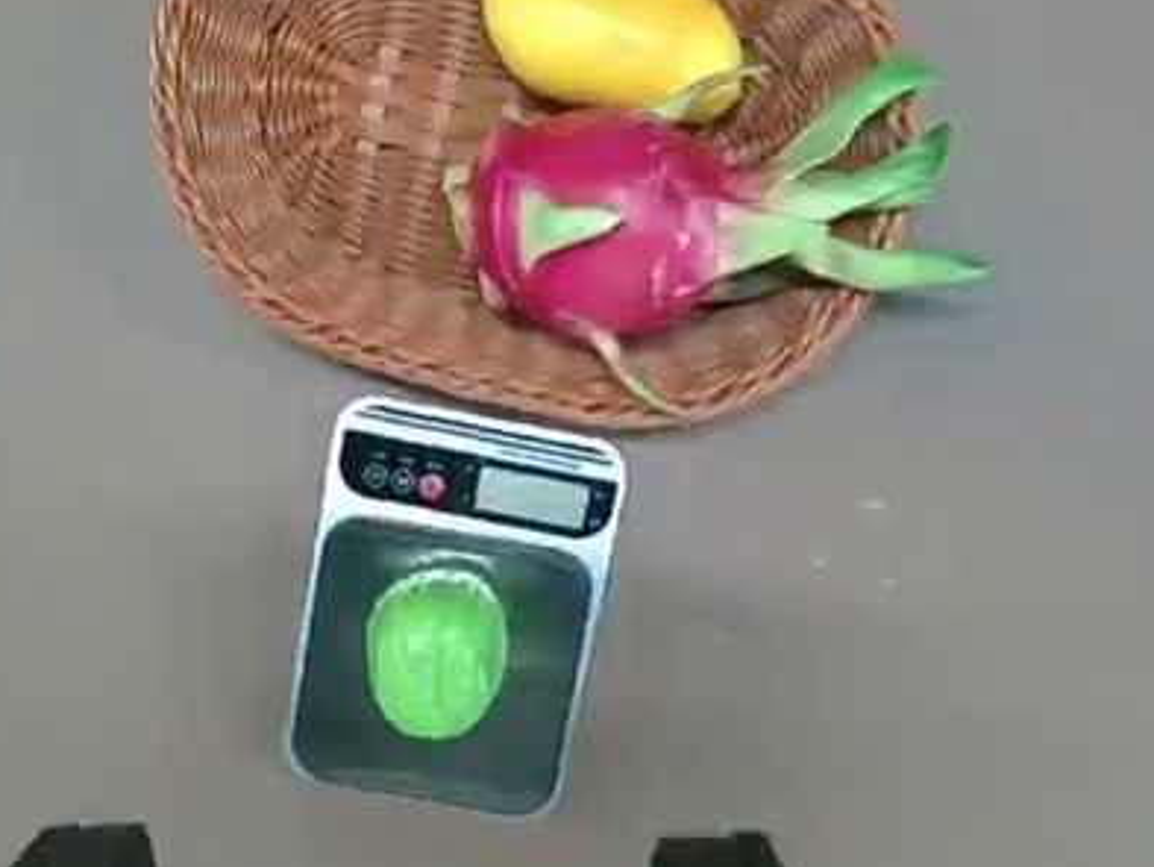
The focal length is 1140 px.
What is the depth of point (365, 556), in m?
0.574
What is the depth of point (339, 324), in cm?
52.1
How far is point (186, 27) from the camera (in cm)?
50.6
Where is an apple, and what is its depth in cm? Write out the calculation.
Pixel: (436, 653)
Endpoints: (437, 571), (437, 739)
Span in the image = 739 - 571 = 168 px
Real span ~ 7.9 cm
Distance = focal length * real span / span in the image = 1140 * 7.9 / 168 = 53.6 cm
